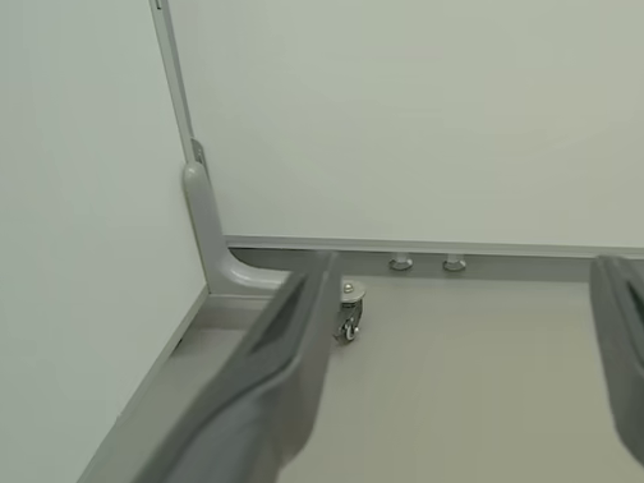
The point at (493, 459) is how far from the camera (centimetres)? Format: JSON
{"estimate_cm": 68.0}
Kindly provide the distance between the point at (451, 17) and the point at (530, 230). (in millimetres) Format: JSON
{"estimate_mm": 328}
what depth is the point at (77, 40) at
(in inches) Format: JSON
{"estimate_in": 23.7}
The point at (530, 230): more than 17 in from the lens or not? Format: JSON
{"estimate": true}
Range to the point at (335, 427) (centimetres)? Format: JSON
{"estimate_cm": 75.3}
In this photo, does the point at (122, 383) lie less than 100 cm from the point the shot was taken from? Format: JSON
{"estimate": true}
